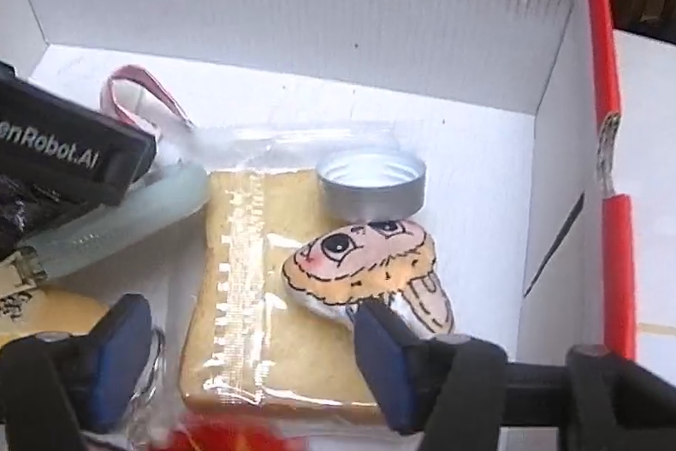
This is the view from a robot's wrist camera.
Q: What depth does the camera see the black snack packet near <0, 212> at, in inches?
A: About 9.0 in
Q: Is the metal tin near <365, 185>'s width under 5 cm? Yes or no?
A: Yes
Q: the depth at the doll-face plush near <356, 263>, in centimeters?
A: About 20.0 cm
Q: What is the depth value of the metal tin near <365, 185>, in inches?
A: About 8.5 in
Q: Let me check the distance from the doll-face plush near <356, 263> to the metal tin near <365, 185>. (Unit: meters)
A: About 0.029 m
